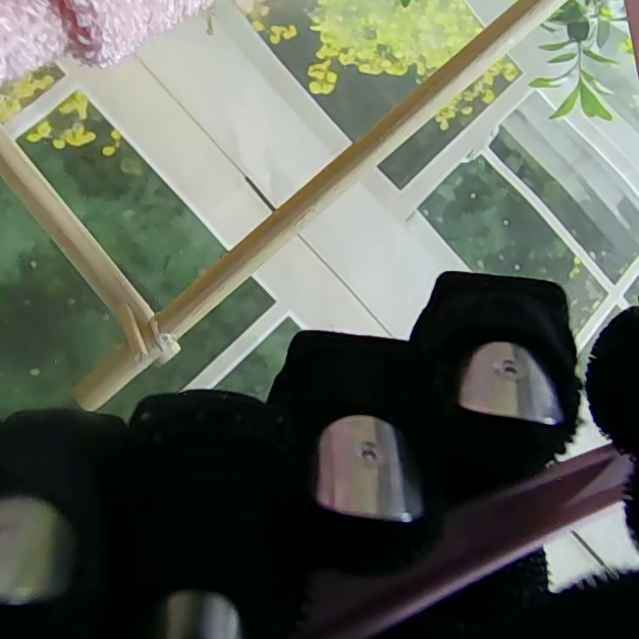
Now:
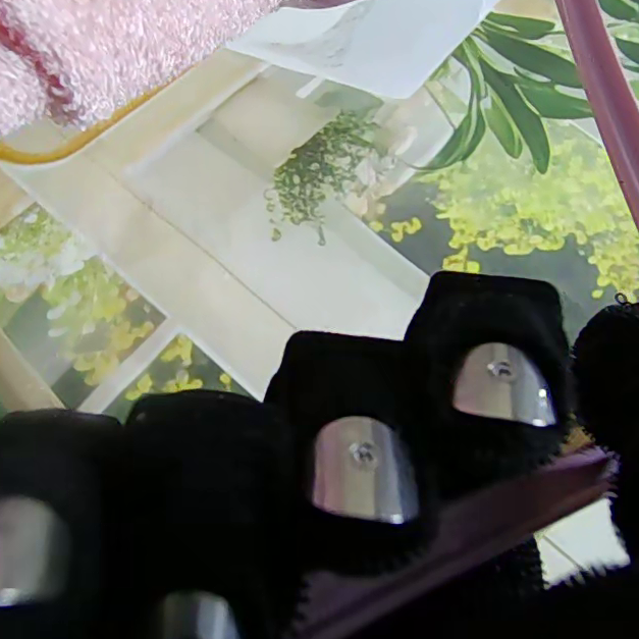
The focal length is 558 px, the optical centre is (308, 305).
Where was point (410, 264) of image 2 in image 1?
[283, 68]
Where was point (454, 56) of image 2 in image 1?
out of view
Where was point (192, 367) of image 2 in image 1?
[87, 121]
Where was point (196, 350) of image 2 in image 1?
[92, 110]
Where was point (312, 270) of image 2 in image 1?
[199, 55]
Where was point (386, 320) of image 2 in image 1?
[256, 110]
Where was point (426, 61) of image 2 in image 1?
out of view
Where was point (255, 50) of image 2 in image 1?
out of view
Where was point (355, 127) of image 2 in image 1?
out of view
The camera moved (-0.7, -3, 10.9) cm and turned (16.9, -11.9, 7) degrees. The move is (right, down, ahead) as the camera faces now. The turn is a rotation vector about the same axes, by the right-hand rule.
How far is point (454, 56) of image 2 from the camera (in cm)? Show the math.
Same point in image 1: out of view, so can't triangulate
Depth ≈ 40.7 cm
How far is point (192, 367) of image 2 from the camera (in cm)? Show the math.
Same point in image 1: (87, 121)
Lens distortion: small
Corrected for the turn = (87, 121) rotated by (-16.9, 11.9, -7) degrees = (211, 316)
Parallax in y = 316 - 367 = -51 px
Pixels from centre = 316 - 305 = 11 px
Depth = (focal length × move down - pixels from centre × move ahead) / parallax = (558 × (-3) - 11 × 10.9) / (-51) = (-1674 - 119.9) / (-51) = -1793.9 / (-51) = 35.2 cm
